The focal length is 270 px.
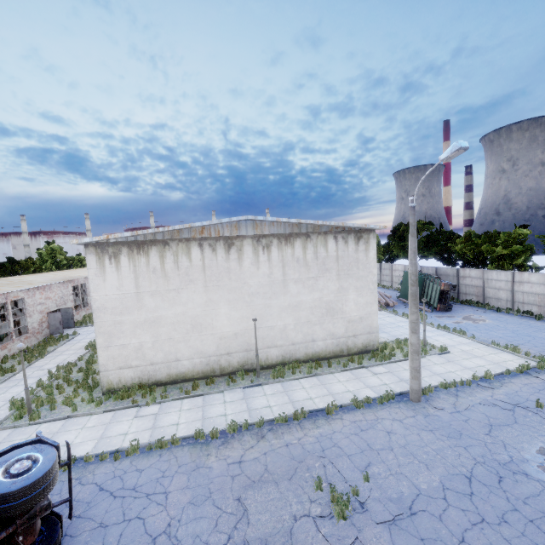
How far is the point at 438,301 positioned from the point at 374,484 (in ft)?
74.4

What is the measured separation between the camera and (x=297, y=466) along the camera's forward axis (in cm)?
895

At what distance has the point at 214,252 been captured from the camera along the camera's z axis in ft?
49.5

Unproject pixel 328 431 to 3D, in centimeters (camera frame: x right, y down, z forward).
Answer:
(216, 614, 1053)

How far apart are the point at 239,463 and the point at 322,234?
1208 cm

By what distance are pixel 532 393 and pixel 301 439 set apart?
1075cm

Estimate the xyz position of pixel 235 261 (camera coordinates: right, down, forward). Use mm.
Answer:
(-2093, -602, 15398)

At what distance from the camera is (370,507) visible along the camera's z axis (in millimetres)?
7355

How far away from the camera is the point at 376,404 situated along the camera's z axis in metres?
12.1

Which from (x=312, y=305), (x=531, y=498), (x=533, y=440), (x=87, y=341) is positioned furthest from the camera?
(x=87, y=341)

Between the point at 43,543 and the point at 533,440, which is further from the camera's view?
the point at 533,440

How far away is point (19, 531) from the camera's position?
6113 millimetres

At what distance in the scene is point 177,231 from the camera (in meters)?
14.6

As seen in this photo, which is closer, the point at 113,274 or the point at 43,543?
the point at 43,543

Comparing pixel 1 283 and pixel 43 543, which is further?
pixel 1 283

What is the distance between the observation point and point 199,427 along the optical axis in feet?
37.0

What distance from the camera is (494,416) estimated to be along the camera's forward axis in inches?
425

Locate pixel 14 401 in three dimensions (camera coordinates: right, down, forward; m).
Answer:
(-13.16, 6.57, 13.88)

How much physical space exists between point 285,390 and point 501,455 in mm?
8353

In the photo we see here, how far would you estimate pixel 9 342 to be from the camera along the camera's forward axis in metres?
21.4

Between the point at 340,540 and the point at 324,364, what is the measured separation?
32.9ft

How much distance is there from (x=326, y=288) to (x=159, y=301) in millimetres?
9646

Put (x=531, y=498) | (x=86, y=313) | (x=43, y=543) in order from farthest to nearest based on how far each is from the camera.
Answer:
1. (x=86, y=313)
2. (x=531, y=498)
3. (x=43, y=543)
